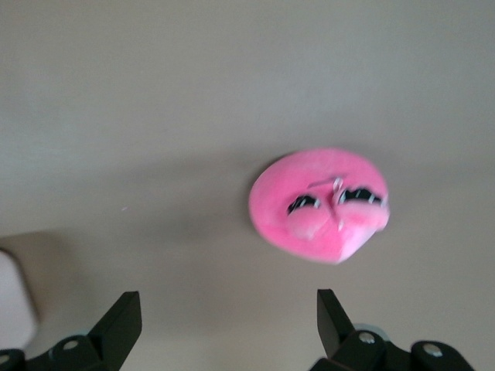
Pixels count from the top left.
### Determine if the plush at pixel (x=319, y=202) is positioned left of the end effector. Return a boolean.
False

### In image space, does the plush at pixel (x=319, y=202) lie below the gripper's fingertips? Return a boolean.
False

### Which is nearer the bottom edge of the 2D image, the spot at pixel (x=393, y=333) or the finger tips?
The spot at pixel (x=393, y=333)

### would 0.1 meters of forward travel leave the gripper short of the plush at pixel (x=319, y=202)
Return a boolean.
True

